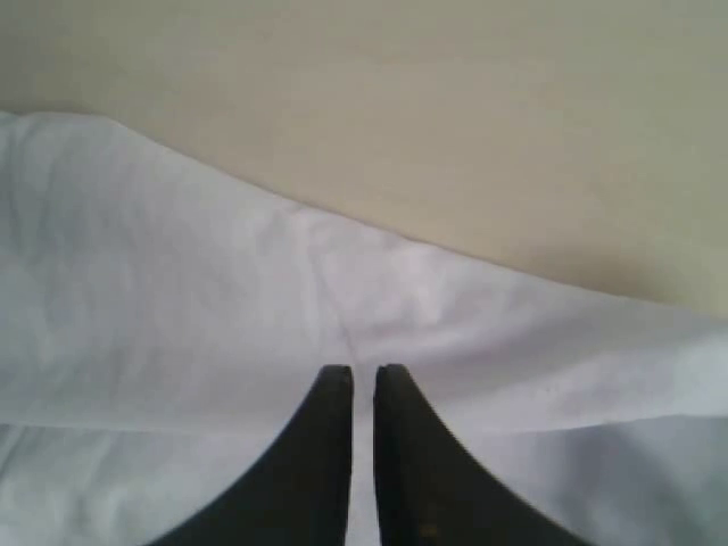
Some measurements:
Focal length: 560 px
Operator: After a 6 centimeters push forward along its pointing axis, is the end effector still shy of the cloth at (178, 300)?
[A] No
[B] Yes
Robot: B
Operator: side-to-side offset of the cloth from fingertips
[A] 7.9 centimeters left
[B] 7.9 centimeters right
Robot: A
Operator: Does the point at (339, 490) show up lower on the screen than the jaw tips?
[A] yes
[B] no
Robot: A
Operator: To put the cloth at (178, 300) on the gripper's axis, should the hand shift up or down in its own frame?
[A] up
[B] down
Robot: B
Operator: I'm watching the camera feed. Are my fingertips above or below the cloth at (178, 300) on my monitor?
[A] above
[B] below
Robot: B
